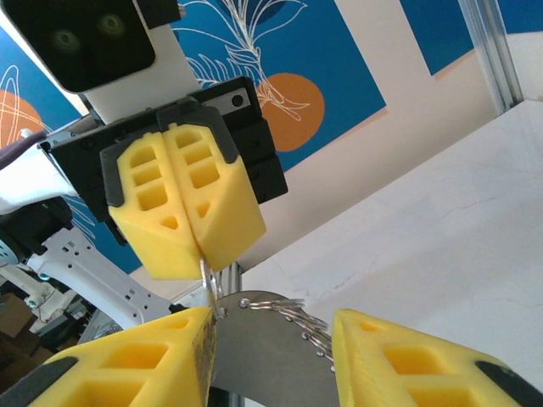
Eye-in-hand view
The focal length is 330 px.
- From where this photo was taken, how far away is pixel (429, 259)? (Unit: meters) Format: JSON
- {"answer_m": 0.495}
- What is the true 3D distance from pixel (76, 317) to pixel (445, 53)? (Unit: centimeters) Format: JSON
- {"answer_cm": 140.6}
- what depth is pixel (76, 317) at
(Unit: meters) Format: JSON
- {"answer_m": 1.219}
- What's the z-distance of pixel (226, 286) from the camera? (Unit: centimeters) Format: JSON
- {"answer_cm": 76.6}
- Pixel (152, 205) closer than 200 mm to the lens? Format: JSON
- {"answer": true}
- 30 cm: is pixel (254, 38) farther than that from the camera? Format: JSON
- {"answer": true}
